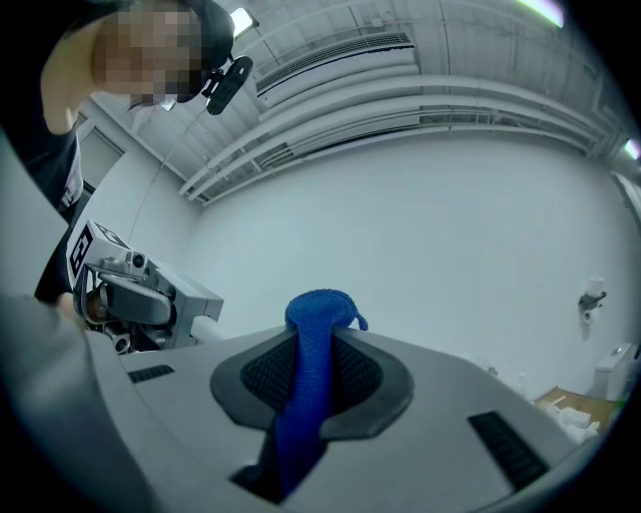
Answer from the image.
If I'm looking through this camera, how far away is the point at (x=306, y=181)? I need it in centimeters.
126.4 centimeters
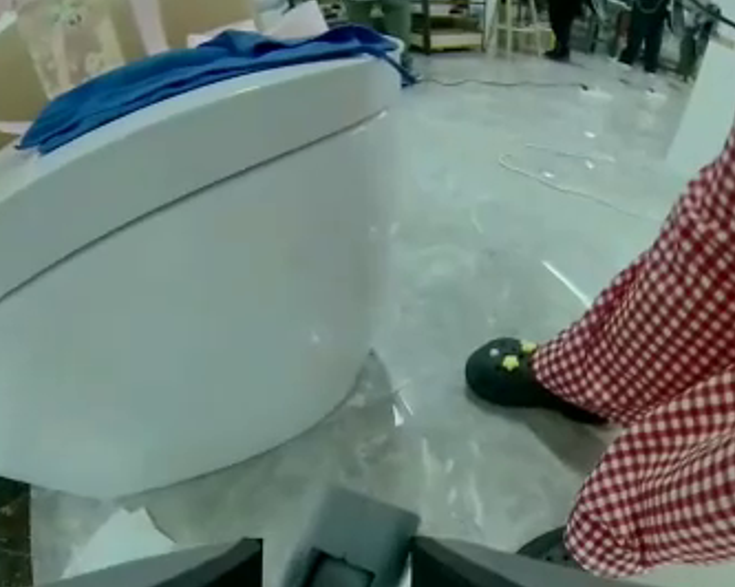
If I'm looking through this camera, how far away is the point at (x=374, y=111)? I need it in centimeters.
23.9 centimeters
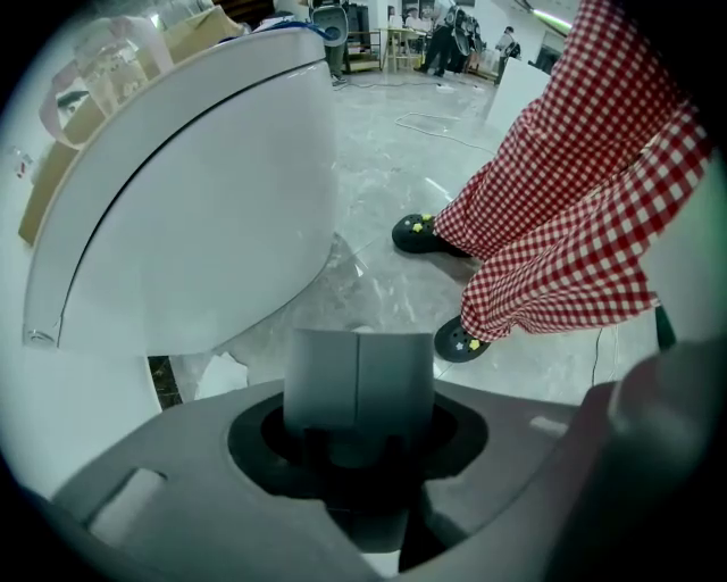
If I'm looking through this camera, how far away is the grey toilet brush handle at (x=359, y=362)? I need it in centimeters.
6.9 centimeters
